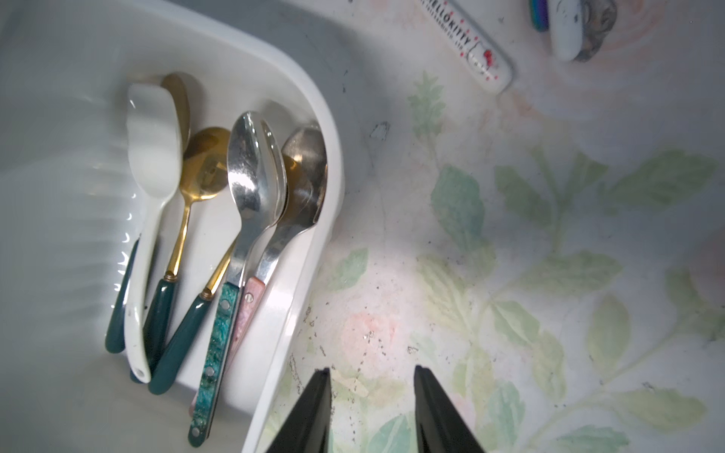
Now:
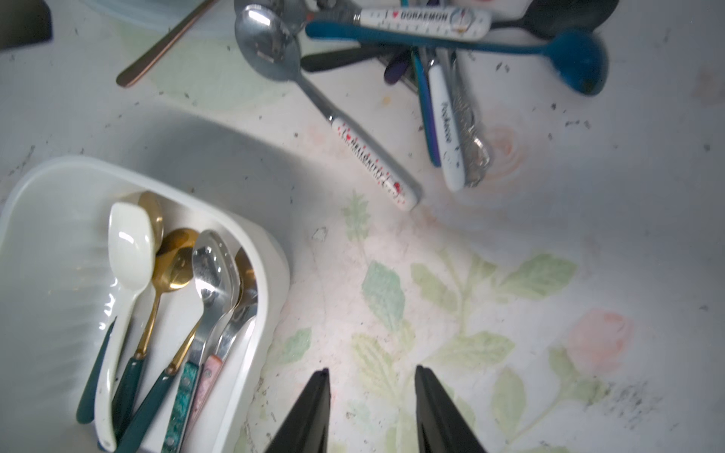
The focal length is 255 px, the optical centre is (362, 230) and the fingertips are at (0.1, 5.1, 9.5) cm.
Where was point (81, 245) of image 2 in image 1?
[96, 141]
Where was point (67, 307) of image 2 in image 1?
[82, 219]
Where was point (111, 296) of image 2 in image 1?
[132, 212]
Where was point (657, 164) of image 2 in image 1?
out of view
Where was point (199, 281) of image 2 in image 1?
[237, 178]
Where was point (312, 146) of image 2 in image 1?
[371, 14]
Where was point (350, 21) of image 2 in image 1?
out of view
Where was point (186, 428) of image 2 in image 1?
[227, 359]
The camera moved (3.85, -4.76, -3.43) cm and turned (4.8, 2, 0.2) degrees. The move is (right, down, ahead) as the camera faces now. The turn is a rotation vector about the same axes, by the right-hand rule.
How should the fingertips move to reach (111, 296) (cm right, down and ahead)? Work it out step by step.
Same point in image 1: (132, 212)
Lens distortion: small, but non-square pixels can throw off triangulation
Depth by eye ≈ 20.8 cm
Right of the camera ≈ -20.6 cm
Down from the camera ≈ 5.0 cm
From the fingertips = (right, down, depth) − fingertips = (-20.6, 5.0, 20.8) − (0.1, 5.1, 9.5) = (-20.7, -0.1, 11.3) cm
Is that point where the fingertips would close? no
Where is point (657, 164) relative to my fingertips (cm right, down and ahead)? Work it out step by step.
Same point in image 1: out of view, so can't triangulate
Depth by eye ≈ 18.1 cm
Right of the camera ≈ 21.1 cm
Down from the camera ≈ -4.4 cm
From the fingertips = (right, down, depth) − fingertips = (21.1, -4.4, 18.1) − (0.1, 5.1, 9.5) = (21.0, -9.5, 8.6) cm
Is that point where the fingertips would close? no
